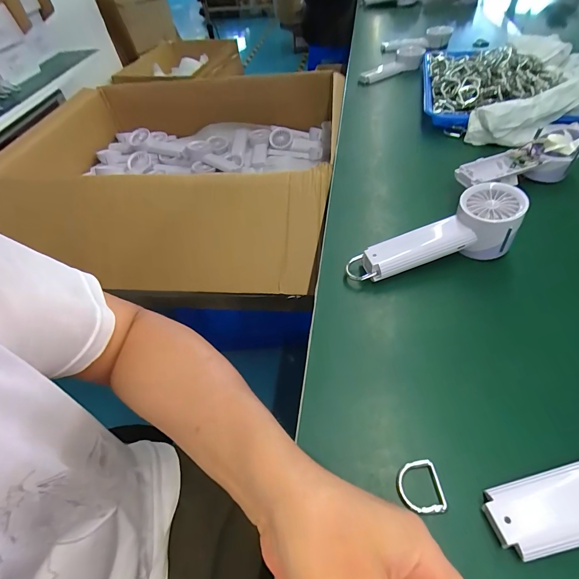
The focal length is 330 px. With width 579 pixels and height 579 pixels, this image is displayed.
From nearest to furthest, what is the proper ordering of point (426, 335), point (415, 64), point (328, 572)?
point (328, 572), point (426, 335), point (415, 64)

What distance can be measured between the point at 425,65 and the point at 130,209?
674mm

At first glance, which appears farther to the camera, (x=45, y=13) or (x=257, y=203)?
(x=45, y=13)

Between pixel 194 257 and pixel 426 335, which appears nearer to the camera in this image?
pixel 426 335

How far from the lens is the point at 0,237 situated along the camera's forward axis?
254 millimetres

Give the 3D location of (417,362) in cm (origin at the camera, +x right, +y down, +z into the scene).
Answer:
(13.8, 7.9, 35.4)

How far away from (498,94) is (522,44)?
190 millimetres

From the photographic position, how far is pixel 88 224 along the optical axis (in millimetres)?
667

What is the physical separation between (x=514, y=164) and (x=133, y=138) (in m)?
0.94

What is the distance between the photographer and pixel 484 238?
0.35 meters

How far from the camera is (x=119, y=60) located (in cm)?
169.0

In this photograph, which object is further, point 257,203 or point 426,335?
point 257,203

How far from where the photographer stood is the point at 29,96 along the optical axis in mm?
1019

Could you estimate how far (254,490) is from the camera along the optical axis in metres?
0.21

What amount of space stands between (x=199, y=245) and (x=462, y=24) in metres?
1.15

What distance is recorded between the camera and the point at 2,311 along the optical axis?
221 mm

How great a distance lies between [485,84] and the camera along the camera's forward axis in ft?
1.87

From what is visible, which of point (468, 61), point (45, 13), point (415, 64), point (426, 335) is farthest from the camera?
point (45, 13)

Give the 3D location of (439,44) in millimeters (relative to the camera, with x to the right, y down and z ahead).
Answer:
(371, -607, 814)

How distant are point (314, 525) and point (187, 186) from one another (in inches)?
22.14

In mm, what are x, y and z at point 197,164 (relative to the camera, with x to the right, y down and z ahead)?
(-252, -341, 897)

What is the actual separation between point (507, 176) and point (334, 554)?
1.522 ft

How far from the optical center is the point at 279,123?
910 millimetres
